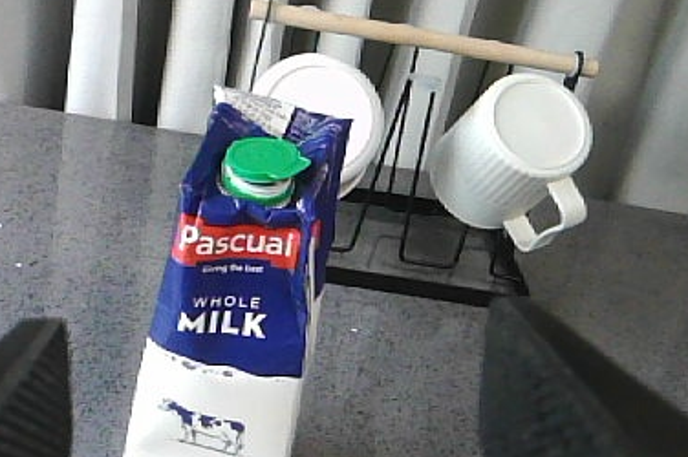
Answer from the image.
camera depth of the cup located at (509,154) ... 57 cm
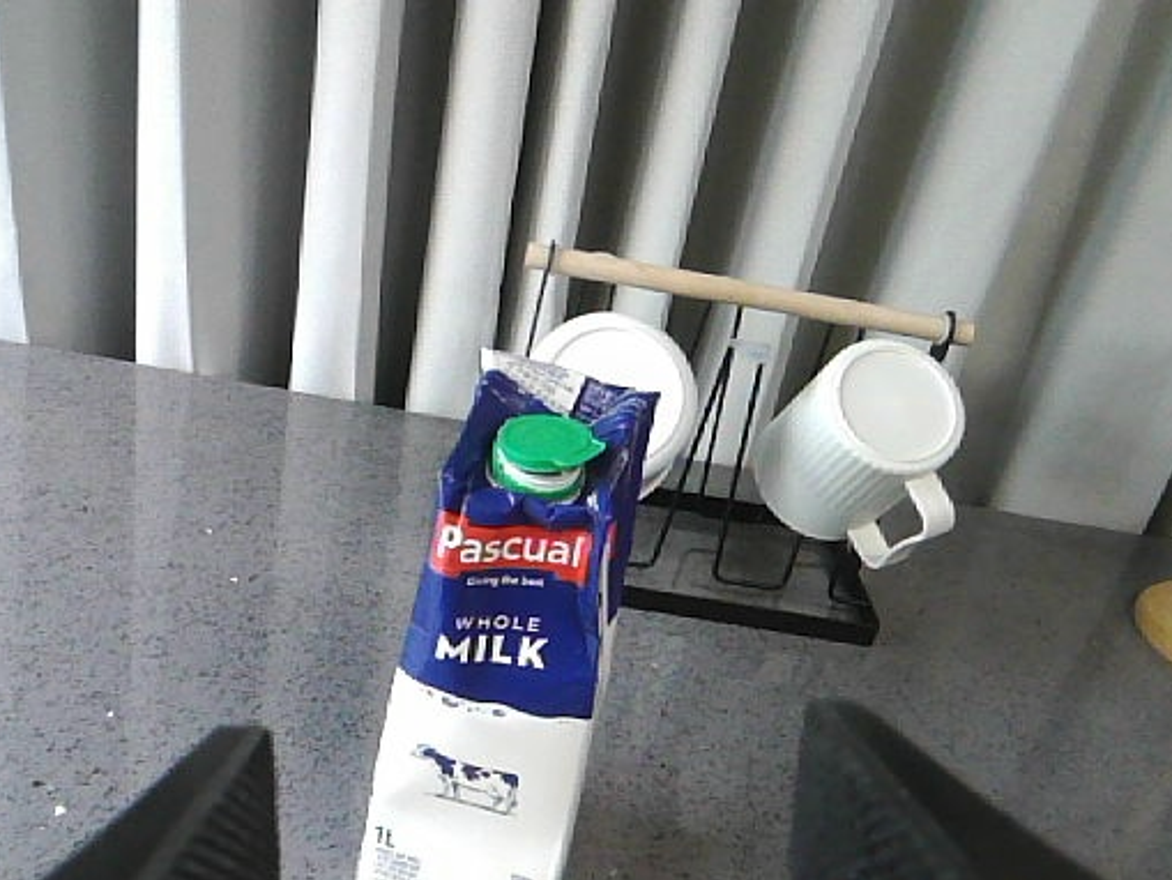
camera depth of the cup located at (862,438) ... 57 cm
